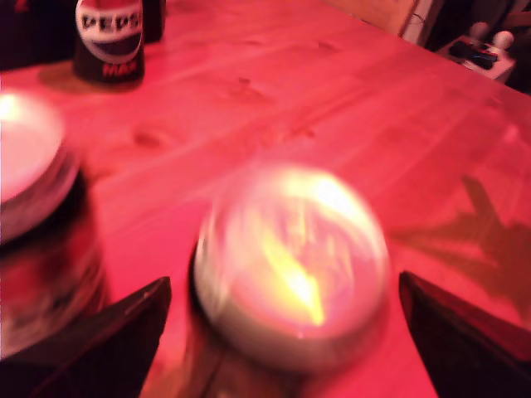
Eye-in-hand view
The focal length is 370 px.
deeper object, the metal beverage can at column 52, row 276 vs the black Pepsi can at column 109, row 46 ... black Pepsi can
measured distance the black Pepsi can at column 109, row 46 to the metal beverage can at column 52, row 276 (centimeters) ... 26
